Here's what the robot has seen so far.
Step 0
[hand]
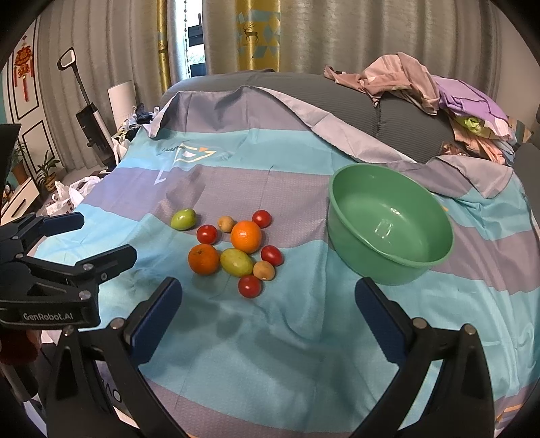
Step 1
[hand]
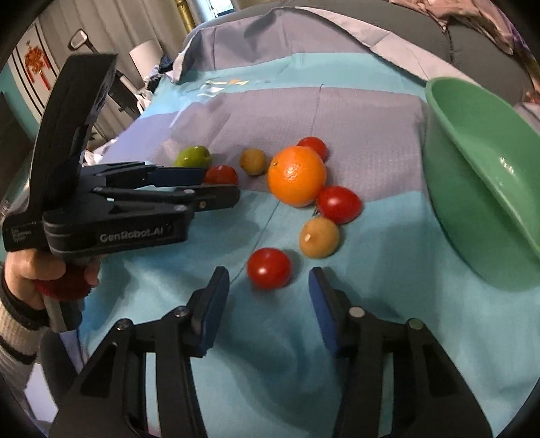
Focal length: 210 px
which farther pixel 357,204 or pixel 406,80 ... pixel 406,80
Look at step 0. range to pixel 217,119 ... 58.6 cm
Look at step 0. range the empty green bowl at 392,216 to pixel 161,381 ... 42.2 cm
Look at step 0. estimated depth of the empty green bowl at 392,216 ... 32.5 cm
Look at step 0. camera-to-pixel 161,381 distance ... 15.0 cm
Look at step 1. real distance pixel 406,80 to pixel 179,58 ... 56.7 cm
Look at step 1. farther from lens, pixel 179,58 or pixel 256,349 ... pixel 179,58
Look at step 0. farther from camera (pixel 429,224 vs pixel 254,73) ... pixel 254,73
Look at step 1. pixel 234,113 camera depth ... 25.8 cm
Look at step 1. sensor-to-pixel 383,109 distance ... 18.3 cm
